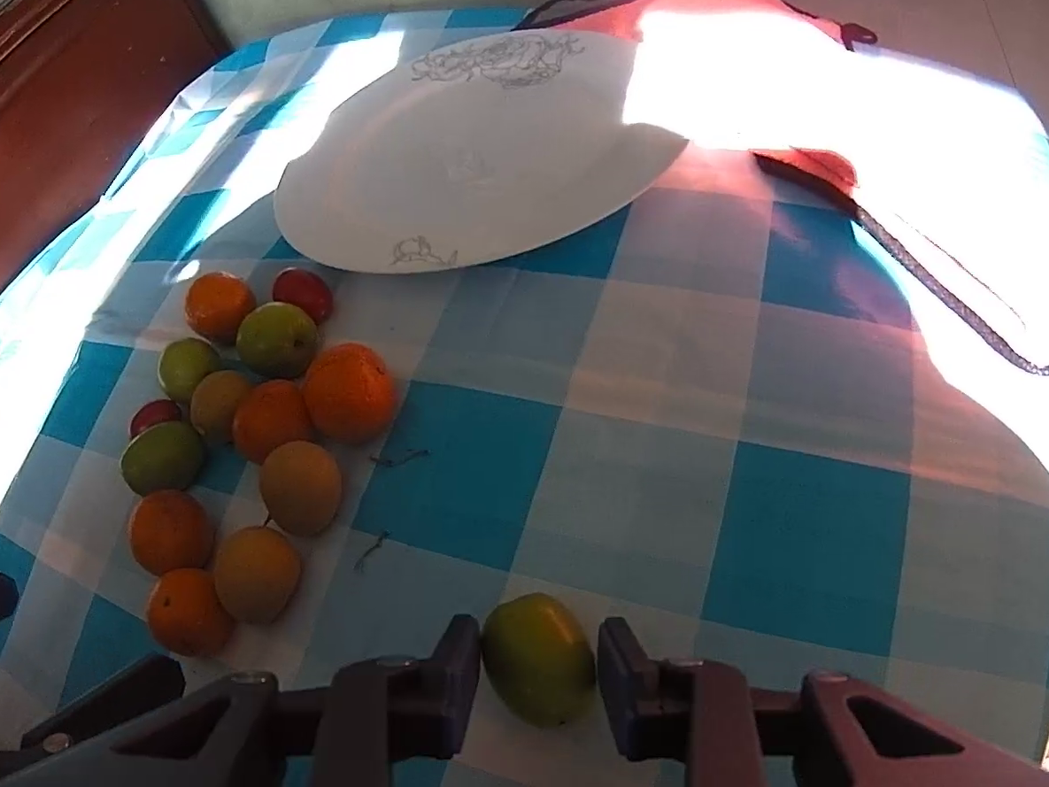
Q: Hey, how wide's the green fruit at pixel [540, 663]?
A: approx. 2.3 centimetres
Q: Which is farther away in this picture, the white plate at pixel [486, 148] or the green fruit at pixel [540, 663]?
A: the white plate
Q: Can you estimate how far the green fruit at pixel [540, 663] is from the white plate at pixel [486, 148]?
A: approx. 24.3 centimetres
